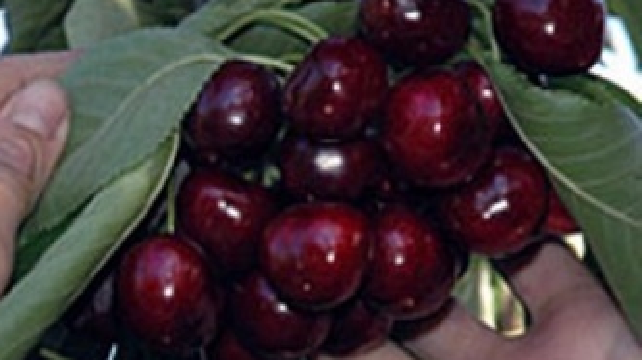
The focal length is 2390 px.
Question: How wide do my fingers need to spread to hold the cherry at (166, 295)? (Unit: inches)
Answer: 1.1

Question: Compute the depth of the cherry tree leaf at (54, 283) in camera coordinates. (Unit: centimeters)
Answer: 51.3

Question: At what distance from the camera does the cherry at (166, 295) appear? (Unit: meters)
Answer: 0.537

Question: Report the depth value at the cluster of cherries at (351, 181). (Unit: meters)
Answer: 0.533

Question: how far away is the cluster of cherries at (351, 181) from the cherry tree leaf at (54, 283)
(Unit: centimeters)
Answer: 7.2

